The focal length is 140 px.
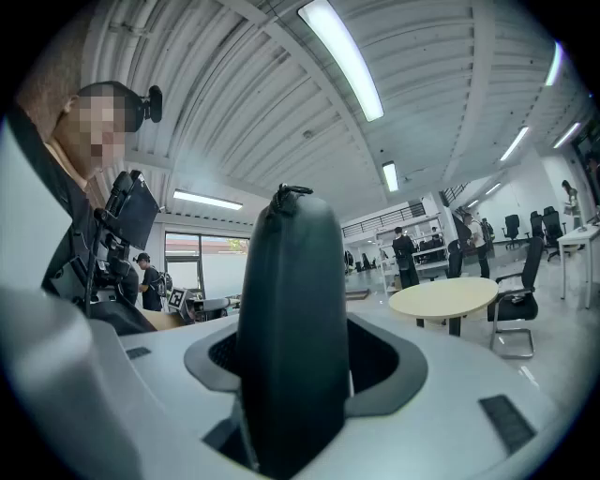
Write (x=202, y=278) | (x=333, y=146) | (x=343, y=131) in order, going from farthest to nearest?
(x=202, y=278) > (x=333, y=146) > (x=343, y=131)

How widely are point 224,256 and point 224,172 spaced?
8.728ft

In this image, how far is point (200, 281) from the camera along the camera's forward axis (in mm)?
3167

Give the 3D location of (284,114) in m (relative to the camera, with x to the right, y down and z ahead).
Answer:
(-0.199, -1.465, 1.292)

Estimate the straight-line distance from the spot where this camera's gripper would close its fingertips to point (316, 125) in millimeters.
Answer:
2086

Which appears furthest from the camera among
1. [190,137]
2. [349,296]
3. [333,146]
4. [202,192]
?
[349,296]

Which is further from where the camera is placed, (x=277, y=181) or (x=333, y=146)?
(x=277, y=181)

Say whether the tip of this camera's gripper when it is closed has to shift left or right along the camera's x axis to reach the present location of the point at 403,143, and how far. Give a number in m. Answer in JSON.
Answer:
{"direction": "right", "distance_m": 1.740}

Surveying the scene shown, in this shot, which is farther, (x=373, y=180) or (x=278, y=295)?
(x=373, y=180)

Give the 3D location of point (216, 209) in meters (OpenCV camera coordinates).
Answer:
(-2.057, -0.786, 3.043)

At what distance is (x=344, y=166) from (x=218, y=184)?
87.09 inches

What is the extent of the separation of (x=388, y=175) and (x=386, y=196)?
1873 mm

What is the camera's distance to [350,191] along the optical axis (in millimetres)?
3338

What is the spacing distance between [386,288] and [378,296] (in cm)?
34.7

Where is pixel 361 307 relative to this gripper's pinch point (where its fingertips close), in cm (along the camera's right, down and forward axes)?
(152.6, 160.3, 316.7)

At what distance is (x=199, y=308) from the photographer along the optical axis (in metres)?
0.363

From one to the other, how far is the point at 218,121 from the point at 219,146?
38.5 cm

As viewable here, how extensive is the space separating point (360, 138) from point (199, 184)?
2651mm

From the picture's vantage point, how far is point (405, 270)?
2.749m

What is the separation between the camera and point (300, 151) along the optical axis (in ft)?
6.247

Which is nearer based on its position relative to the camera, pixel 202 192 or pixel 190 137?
pixel 190 137

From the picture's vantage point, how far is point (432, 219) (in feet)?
10.142

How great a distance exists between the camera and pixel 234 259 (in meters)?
4.110

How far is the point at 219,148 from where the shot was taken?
5.025ft

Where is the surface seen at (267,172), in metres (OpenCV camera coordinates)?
(-0.583, -1.198, 2.227)

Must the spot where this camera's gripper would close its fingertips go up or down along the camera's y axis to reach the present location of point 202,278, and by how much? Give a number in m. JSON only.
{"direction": "down", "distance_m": 0.916}

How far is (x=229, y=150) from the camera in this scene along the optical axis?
1609 mm
